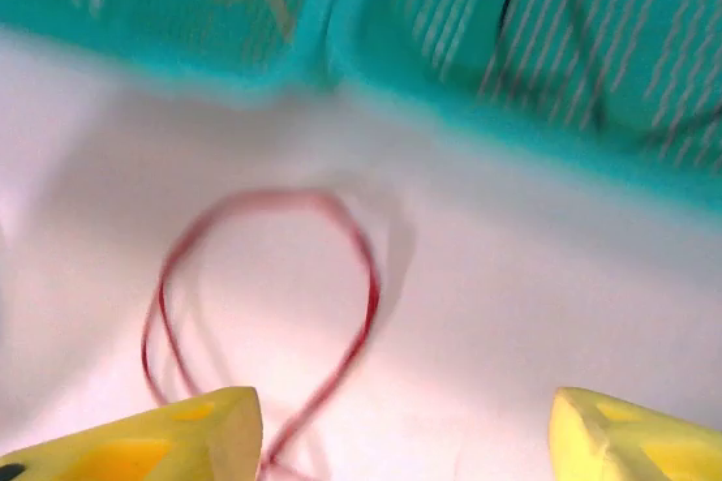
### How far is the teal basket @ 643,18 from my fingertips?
about 11.1 inches

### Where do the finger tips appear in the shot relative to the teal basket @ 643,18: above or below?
below

